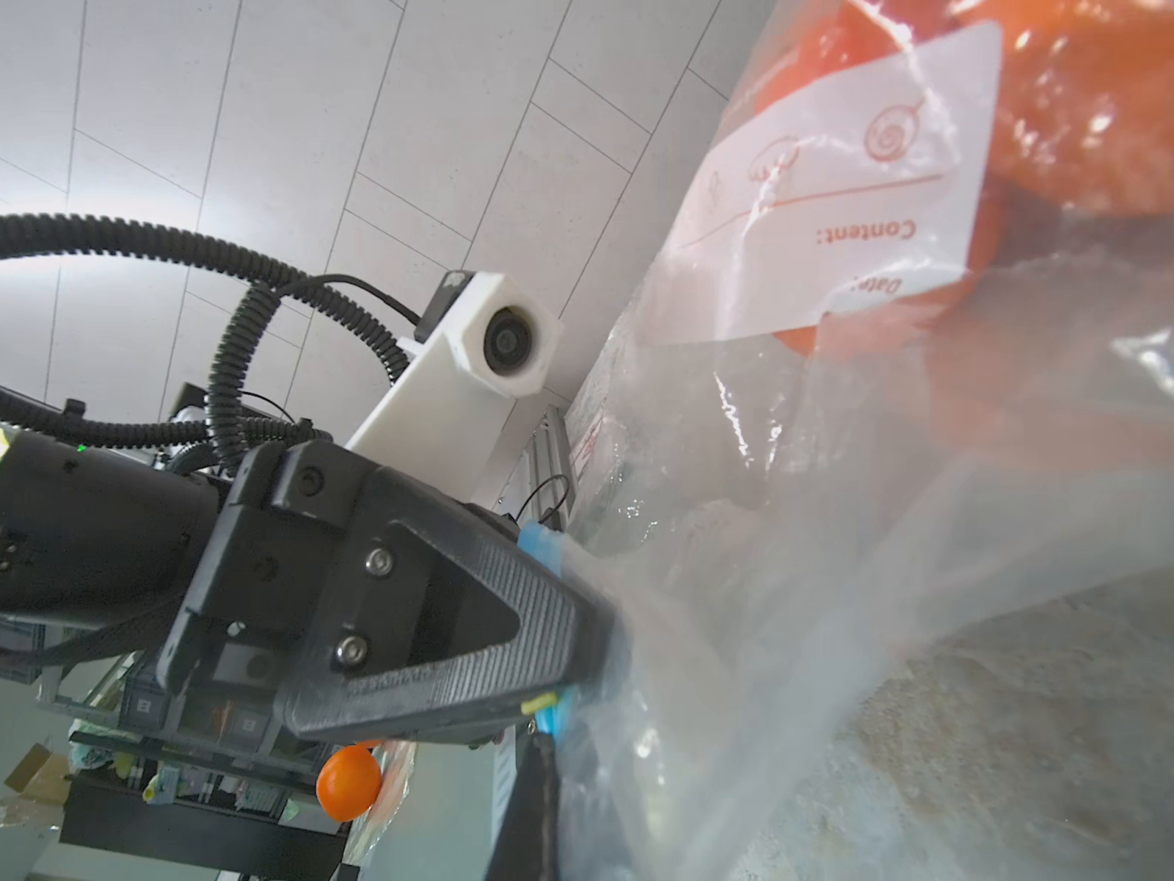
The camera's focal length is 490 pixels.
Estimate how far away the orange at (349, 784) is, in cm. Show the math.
Physical span ≈ 7.4 cm
Edges: (330, 758), (367, 808)
Apparent span = sqrt((367 - 330)^2 + (808 - 758)^2) = 62 px
Depth = focal length * physical span / apparent span = 490 * 7.4 / 62 = 58.5 cm
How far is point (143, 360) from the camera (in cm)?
59.7
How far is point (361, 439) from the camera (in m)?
0.17
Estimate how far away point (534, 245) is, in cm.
56.1
